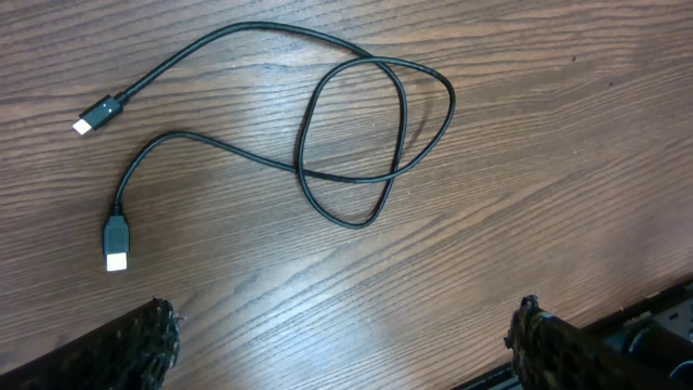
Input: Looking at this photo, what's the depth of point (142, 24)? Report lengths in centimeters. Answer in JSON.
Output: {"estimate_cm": 22.9}
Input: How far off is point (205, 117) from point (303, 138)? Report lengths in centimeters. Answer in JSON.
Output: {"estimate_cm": 7.2}
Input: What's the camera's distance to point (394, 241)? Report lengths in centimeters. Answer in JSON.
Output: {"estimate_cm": 32.4}
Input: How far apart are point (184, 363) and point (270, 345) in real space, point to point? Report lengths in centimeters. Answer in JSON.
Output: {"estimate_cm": 7.0}
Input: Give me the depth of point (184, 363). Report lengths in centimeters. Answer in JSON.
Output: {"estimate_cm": 28.8}
